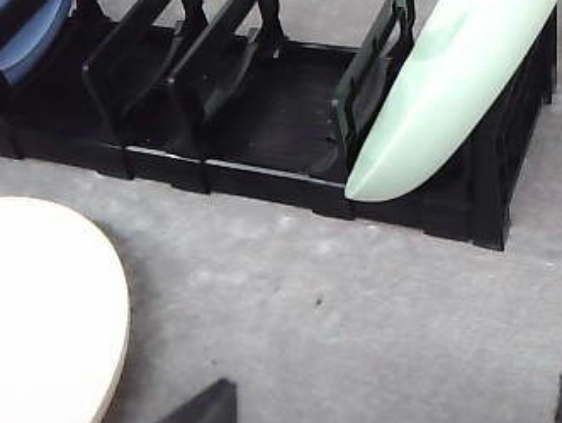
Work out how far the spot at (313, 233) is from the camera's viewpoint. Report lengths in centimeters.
39 cm
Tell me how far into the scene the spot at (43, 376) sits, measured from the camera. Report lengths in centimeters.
38 cm
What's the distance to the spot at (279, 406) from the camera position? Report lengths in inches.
13 in
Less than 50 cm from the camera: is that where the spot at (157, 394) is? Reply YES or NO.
YES
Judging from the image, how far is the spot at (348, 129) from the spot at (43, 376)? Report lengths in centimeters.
18 cm
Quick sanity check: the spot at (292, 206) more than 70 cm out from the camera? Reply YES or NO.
NO
